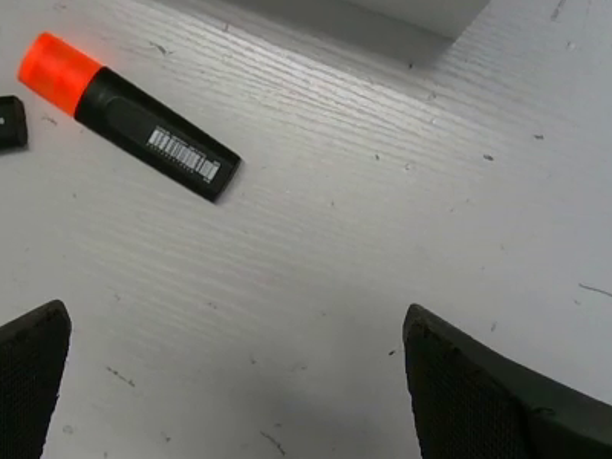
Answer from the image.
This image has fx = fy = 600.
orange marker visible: yes
